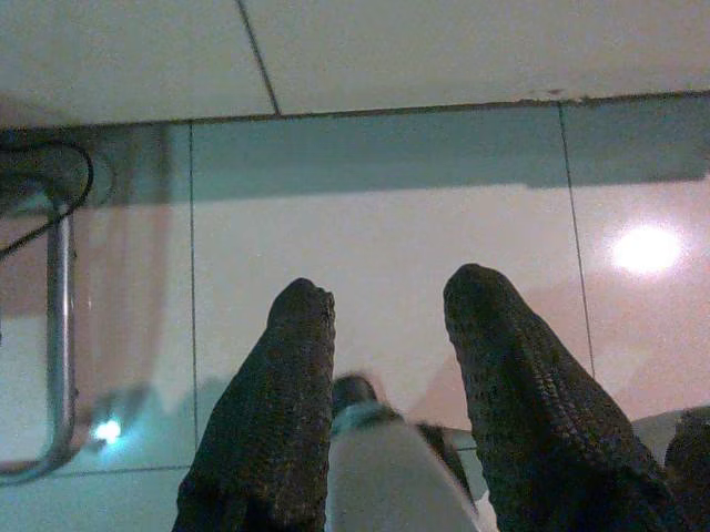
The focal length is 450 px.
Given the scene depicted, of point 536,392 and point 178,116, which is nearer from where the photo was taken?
point 536,392

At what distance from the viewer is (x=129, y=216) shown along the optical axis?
25.57 inches

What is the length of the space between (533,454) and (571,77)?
0.629 metres

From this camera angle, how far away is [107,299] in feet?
2.062

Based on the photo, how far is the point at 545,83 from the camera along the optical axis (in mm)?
583

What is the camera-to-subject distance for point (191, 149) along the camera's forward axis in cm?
64.6

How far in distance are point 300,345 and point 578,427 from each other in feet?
0.142

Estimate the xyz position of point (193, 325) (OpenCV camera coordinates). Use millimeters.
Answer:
(-233, 84, 631)

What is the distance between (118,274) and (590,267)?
0.679 meters

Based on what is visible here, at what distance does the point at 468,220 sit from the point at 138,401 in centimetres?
53.0

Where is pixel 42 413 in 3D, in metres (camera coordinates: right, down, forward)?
(-0.408, 0.191, 0.572)

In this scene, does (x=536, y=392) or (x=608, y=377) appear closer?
(x=536, y=392)

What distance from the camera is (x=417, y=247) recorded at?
25.44 inches

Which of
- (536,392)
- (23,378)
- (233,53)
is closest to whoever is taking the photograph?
(536,392)

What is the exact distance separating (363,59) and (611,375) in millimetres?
534

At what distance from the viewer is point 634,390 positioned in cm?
61.4

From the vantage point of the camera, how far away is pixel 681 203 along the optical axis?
25.49 inches

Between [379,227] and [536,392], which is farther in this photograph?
[379,227]

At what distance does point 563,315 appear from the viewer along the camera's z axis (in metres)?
0.637

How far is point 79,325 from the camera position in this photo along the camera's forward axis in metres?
0.629

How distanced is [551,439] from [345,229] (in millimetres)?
594

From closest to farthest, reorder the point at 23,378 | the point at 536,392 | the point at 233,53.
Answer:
1. the point at 536,392
2. the point at 233,53
3. the point at 23,378

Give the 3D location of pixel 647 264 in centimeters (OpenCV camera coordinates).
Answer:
(41.6, -0.3, 63.7)
